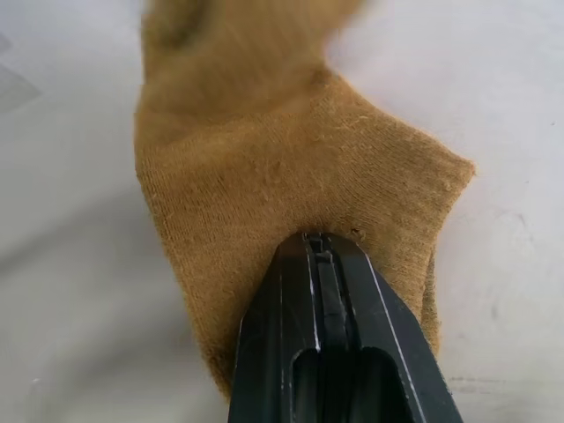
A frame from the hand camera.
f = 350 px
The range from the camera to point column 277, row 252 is 87 mm.
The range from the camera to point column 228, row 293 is 81 mm.
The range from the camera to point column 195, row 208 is 88 mm.
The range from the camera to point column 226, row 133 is 99 mm.
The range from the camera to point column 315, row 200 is 97 mm.
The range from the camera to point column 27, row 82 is 116 mm.
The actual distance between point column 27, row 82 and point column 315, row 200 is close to 105 mm.
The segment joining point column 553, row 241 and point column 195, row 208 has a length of 114 mm.
